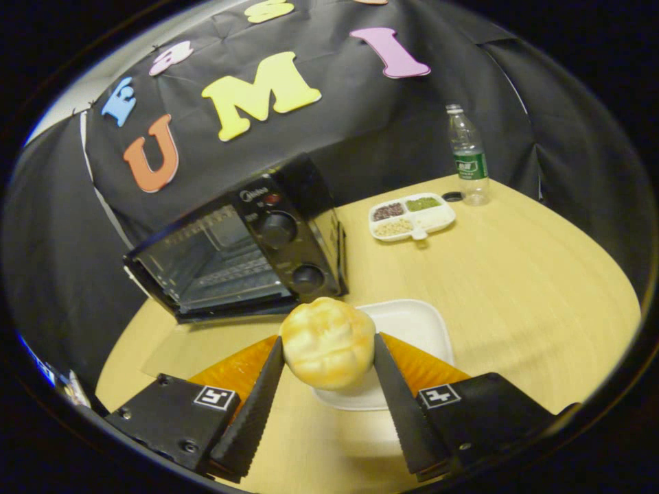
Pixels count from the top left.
whats closer to the camera the golden bread bun @ x=327, y=342 or the white square plate @ x=415, y=326
Reply in plain English.
The golden bread bun, it seems.
whats closer to the camera pixel x=138, y=217 or pixel x=430, y=345
Reply in plain English.
Pixel x=430, y=345, it seems.
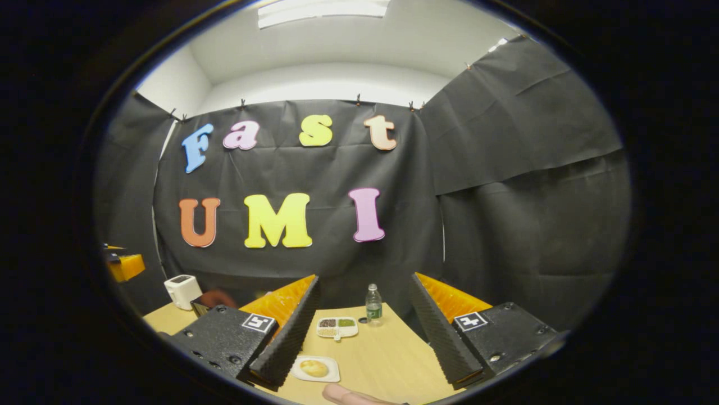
whats closer to the camera pixel x=231, y=147 or pixel x=502, y=253
Reply in plain English.
Pixel x=502, y=253, it seems.
whats closer to the camera the white divided tray @ x=337, y=333 or pixel x=462, y=321
Reply in plain English.
Pixel x=462, y=321, it seems.
